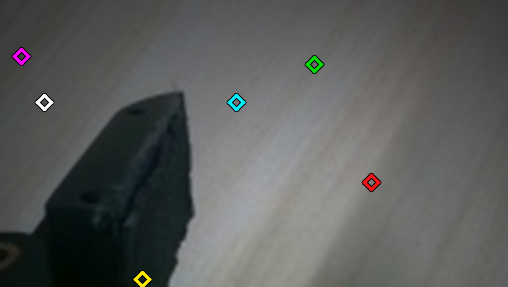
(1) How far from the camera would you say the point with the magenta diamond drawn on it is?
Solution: Somewhere near 6.1 inches.
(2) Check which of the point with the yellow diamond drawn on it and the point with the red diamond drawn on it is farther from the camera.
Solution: The more distant is the point with the red diamond drawn on it.
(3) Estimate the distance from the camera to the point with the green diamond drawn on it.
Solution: Close to 5.9 inches.
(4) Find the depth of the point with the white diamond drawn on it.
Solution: Close to 5.9 inches.
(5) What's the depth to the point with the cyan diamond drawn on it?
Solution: The point with the cyan diamond drawn on it sits about 5.8 inches away.
